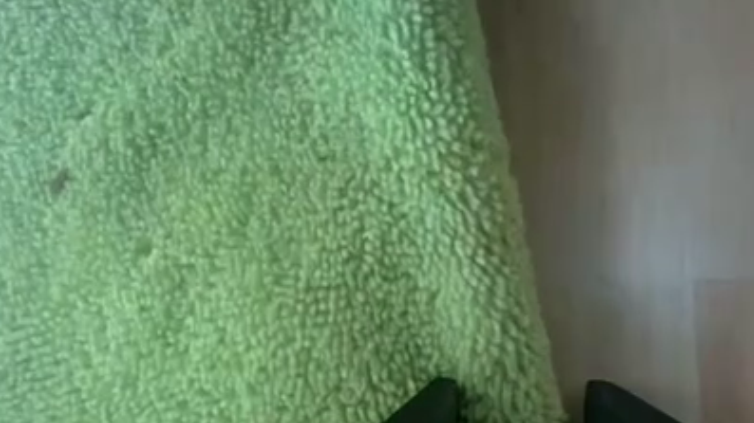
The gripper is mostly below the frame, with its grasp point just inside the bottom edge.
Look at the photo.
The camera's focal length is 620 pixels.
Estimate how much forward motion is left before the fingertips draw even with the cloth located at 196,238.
0.9 centimetres

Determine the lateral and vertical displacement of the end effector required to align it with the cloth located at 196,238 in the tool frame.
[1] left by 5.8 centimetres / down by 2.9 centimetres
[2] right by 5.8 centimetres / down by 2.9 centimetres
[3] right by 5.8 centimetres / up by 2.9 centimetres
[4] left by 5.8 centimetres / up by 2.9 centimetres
[4]

